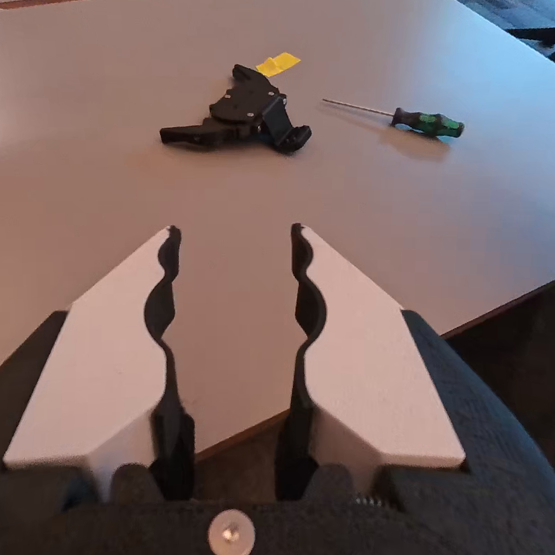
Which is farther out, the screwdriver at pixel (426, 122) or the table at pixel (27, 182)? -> the screwdriver
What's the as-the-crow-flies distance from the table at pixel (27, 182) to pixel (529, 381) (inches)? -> roughly 16.8 inches
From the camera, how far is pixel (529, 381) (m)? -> roughly 0.307 metres
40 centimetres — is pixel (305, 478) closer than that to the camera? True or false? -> true
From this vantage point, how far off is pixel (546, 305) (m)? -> roughly 0.343 metres
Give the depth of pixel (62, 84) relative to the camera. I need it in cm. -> roughly 38.7 centimetres
